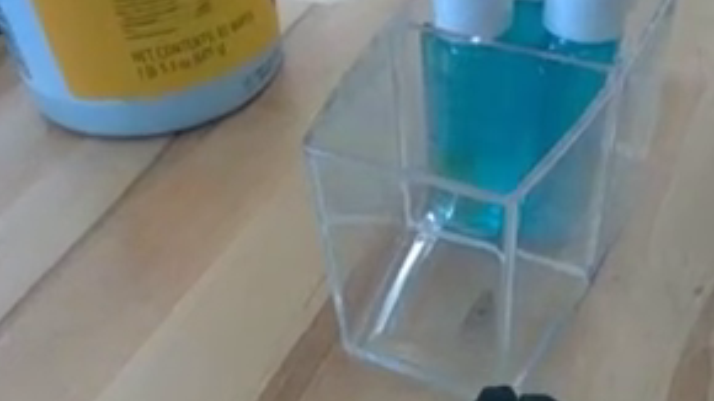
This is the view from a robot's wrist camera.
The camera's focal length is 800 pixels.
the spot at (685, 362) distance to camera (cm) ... 22.3
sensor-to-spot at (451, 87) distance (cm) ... 23.5
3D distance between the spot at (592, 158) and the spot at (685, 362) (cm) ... 6.7
